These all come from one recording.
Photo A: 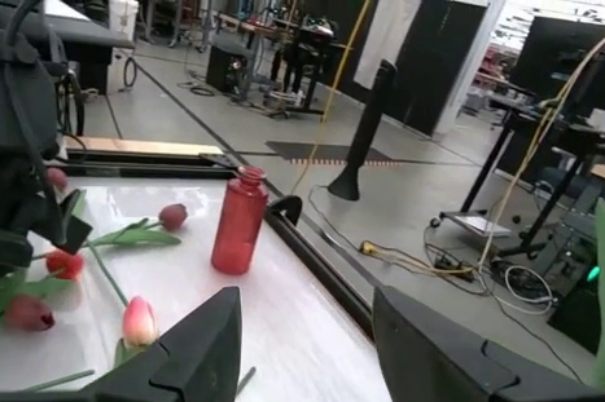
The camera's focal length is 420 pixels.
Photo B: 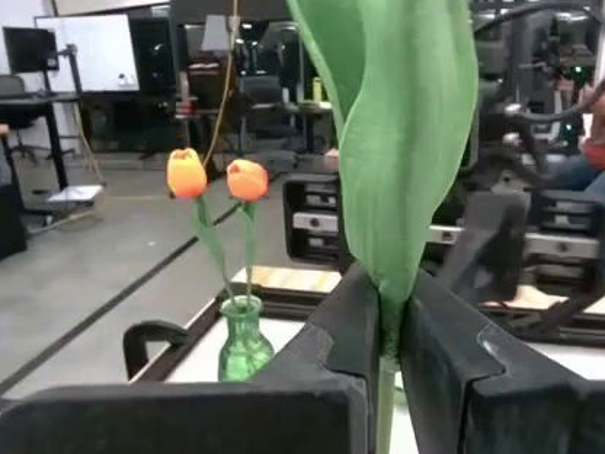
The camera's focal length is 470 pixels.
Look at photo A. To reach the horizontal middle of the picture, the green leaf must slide right.
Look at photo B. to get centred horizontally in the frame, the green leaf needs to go left.
